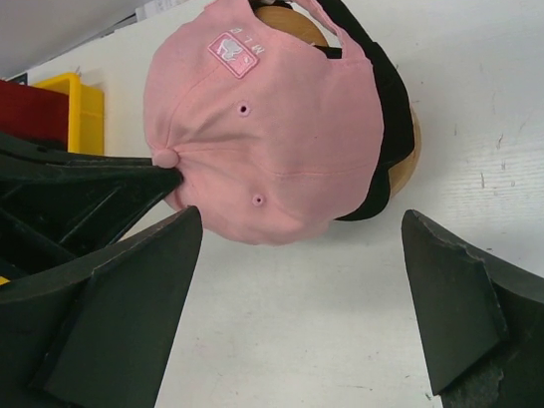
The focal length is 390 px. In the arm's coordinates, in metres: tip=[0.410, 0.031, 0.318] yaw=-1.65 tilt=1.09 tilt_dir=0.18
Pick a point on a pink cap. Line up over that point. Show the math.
Pink cap: pixel (269, 124)
Spot straight below the gripper: (434, 226)
Error right in the image ~ -0.049 m
Error up in the image ~ 0.055 m
Image right, in the arm's axes = (cos(yaw), sin(yaw)) = (cos(-1.65), sin(-1.65)) = (-0.079, -0.997)
Image up, in the arm's axes = (-sin(yaw), cos(yaw)) = (0.997, -0.079)
Move = error right * image right + error up * image up = -0.049 * (-0.079, -0.997) + 0.055 * (0.997, -0.079) = (0.059, 0.045) m
New position = tip + move = (0.410, 0.031) + (0.059, 0.045) = (0.469, 0.076) m
Length of the move = sqrt(0.059**2 + 0.045**2) = 0.074 m
Lined up already (within 0.02 m)? 0.074 >= 0.02, so no
